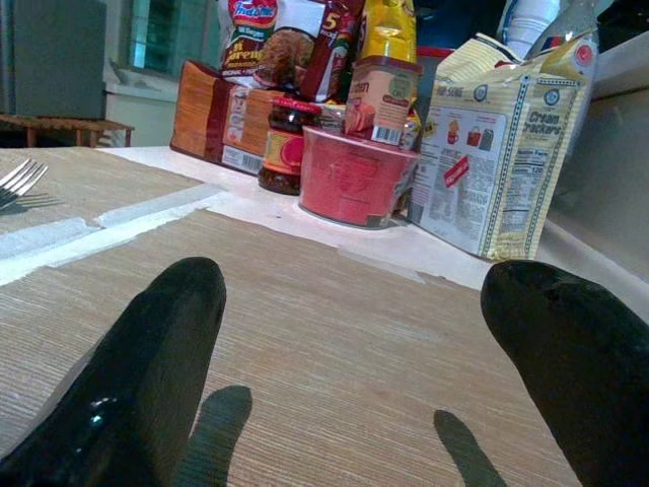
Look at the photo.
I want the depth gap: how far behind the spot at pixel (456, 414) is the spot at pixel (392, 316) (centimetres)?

Roughly 7.1 centimeters

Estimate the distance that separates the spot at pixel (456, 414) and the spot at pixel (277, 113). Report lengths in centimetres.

Roughly 39.5 centimeters

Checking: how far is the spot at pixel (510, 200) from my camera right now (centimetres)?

Roughly 39.3 centimeters

